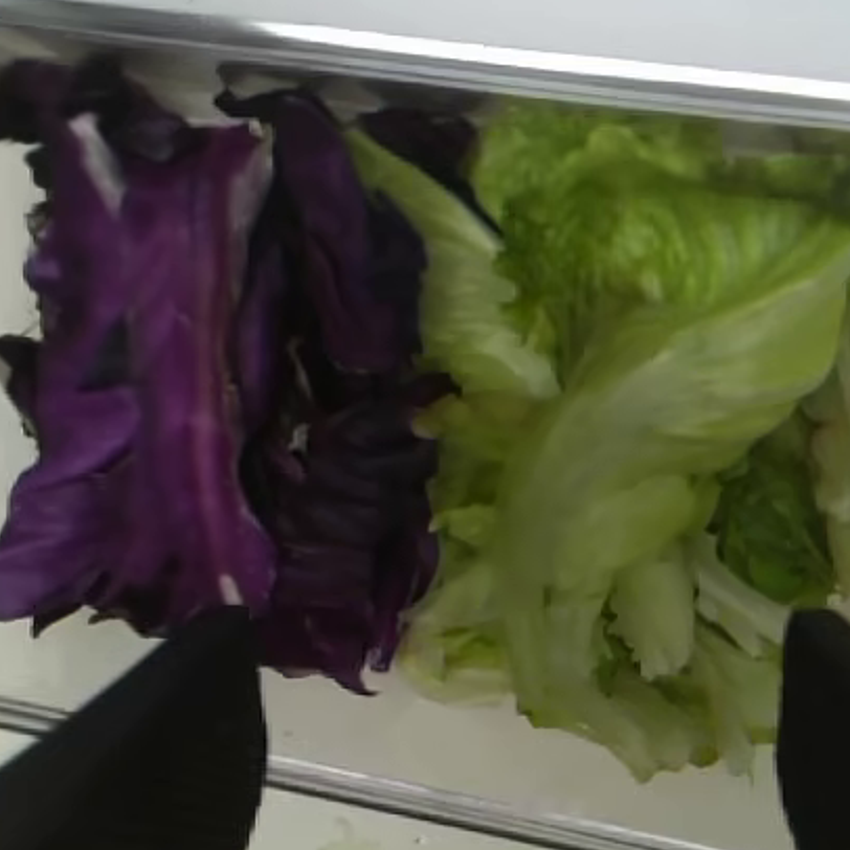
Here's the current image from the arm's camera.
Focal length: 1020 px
* **end effector lateral offset to the purple cabbage @ (185, 384):** 6 centimeters to the left
* **the lettuce @ (654, 428) lateral offset from jaws:** 2 centimeters to the right
* **sensor-to-purple cabbage @ (185, 384) distance:** 20 centimeters
